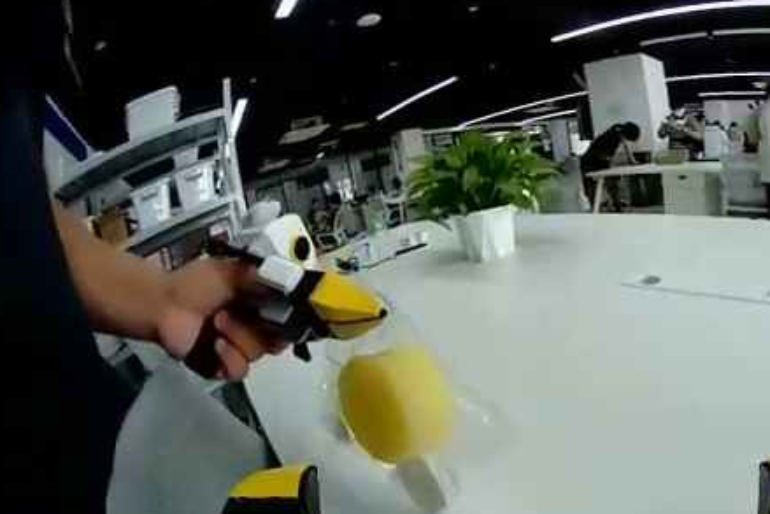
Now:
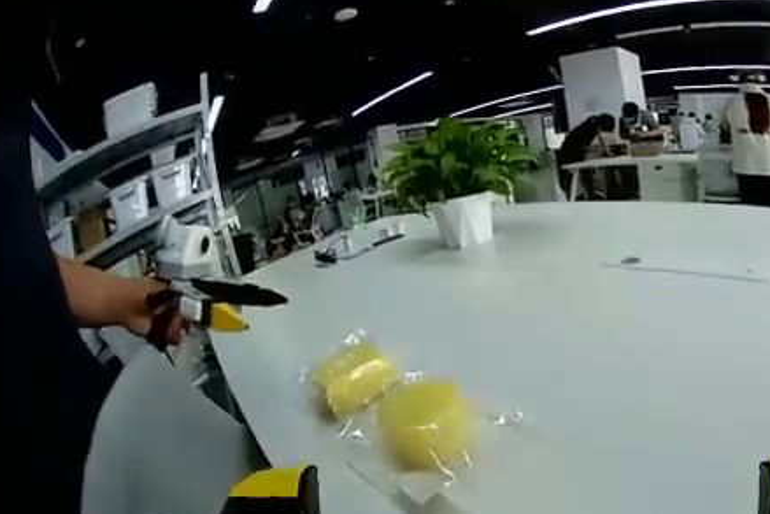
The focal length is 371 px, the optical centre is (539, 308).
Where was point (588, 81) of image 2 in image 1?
[612, 88]
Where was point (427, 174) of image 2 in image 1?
[449, 187]
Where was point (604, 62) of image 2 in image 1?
[628, 69]
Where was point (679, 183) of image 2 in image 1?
[703, 192]
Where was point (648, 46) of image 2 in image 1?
[671, 53]
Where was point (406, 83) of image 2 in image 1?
[430, 88]
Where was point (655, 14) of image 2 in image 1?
[678, 21]
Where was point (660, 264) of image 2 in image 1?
[680, 283]
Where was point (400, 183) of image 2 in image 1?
[423, 194]
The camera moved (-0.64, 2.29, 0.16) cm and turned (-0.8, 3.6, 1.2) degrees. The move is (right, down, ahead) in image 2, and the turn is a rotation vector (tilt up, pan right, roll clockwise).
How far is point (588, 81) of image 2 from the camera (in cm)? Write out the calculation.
In image 1: (612, 88)
Lens distortion: too large to triangulate
Depth by eye ≈ 478.8 cm
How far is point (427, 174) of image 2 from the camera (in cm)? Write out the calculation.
In image 1: (449, 187)
Lens distortion: too large to triangulate
Depth by eye ≈ 81.2 cm
